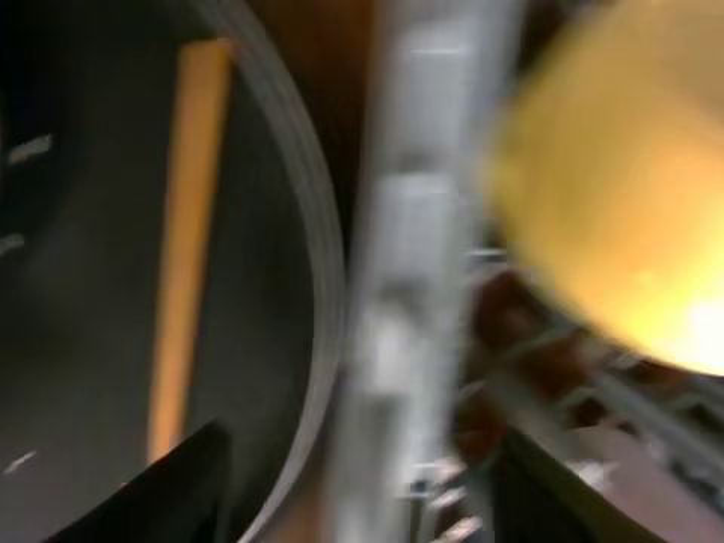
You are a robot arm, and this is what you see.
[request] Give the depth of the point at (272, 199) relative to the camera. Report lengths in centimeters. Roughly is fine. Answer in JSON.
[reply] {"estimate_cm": 20}
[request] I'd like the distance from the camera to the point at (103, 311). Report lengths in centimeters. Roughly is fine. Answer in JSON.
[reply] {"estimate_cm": 21}
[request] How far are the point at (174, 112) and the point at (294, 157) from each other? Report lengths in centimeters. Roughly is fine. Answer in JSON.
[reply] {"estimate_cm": 5}
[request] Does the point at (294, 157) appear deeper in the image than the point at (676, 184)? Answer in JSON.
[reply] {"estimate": true}
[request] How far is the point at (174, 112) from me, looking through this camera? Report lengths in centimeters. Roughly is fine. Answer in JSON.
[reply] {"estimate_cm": 19}
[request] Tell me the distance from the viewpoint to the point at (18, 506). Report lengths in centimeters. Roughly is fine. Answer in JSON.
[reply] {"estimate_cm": 22}
